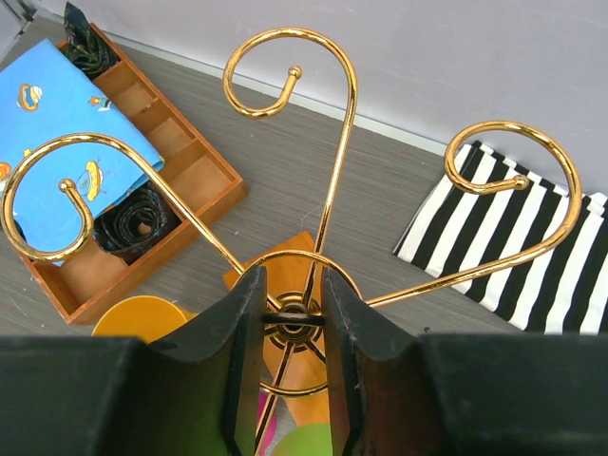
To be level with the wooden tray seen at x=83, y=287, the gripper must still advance 0.166 metres.
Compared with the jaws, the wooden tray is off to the left.
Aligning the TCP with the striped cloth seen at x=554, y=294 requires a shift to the right.
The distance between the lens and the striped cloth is 0.452 metres.
